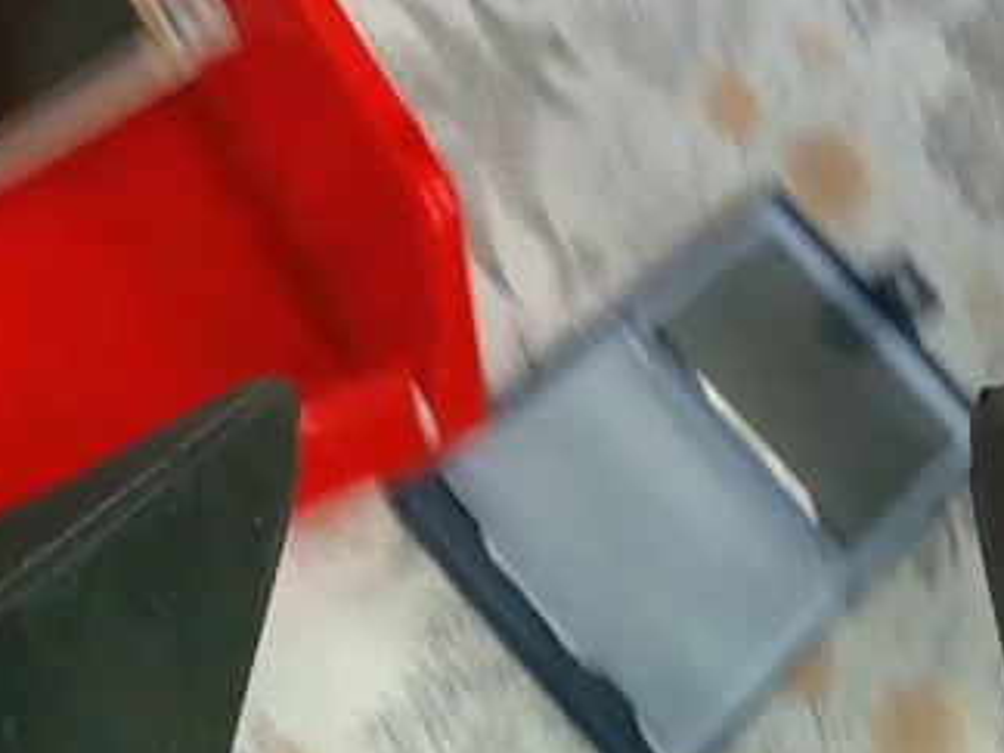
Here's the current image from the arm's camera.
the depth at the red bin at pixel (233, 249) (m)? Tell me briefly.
Close to 0.349 meters.
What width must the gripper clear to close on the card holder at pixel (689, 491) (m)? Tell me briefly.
The card holder at pixel (689, 491): about 0.103 meters.
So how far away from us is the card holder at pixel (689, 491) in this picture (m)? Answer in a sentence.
That's 0.357 meters.
